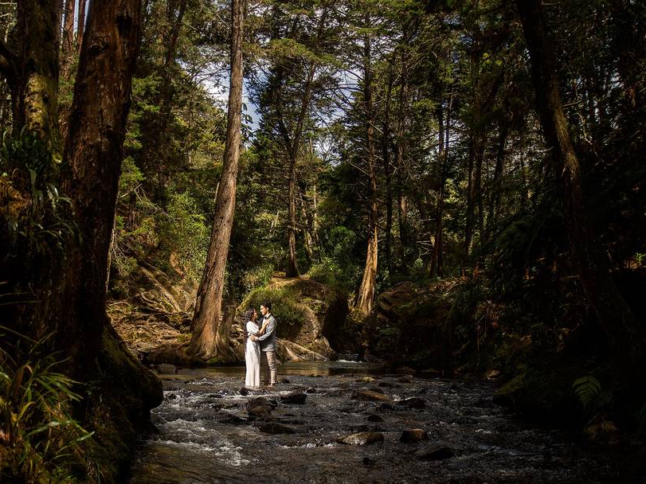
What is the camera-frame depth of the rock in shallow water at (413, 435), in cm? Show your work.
Edges: (399, 437), (427, 435)
Physical size across the line of sight ≈ 36.2 cm
Apparent size = √((427 - 399)² + (437 - 435)²) = 28 px
Focal length ≈ 510 px
Depth = focal length × physical size / apparent size = 510 × 36.2 / 28 = 659.4 cm
